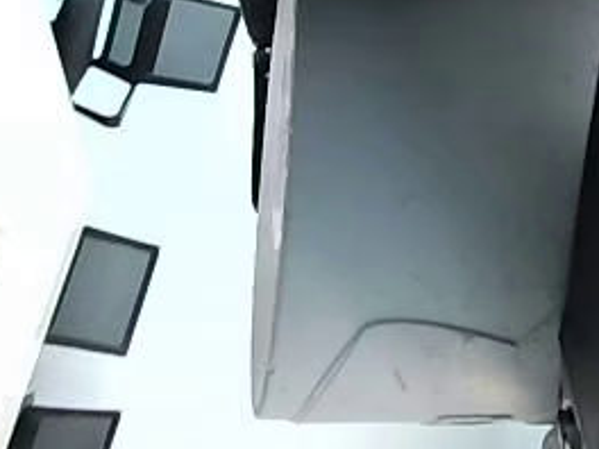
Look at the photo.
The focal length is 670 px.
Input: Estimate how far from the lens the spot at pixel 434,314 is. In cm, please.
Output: Looks like 7.8cm.
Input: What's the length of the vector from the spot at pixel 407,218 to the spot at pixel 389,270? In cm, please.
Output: They're about 0.6cm apart.
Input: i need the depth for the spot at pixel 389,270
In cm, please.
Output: That's 7.7cm.
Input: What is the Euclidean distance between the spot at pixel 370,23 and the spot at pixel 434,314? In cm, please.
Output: ~3.4cm
